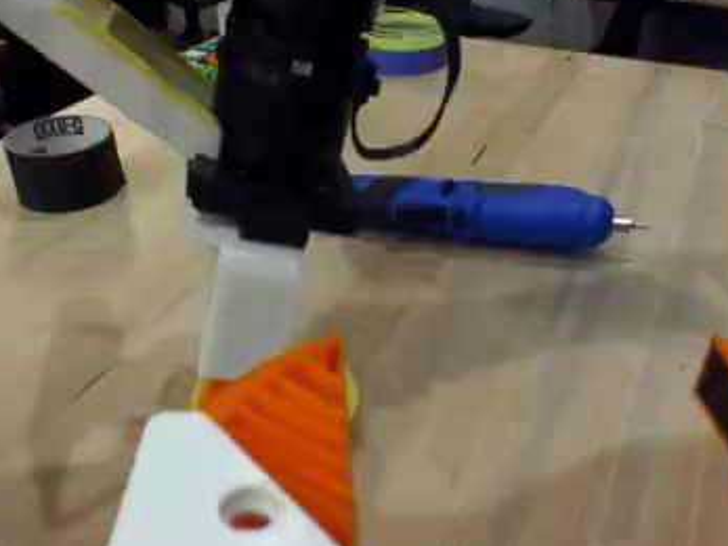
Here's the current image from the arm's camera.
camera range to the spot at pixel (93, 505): 36.0 centimeters
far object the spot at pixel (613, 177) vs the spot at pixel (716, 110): the spot at pixel (716, 110)
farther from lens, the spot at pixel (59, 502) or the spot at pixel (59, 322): the spot at pixel (59, 322)
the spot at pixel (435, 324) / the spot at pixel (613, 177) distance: 27.1 centimeters
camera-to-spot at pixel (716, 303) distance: 50.7 centimeters
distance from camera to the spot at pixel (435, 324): 48.6 centimeters
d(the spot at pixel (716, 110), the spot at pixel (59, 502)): 71.8 centimeters
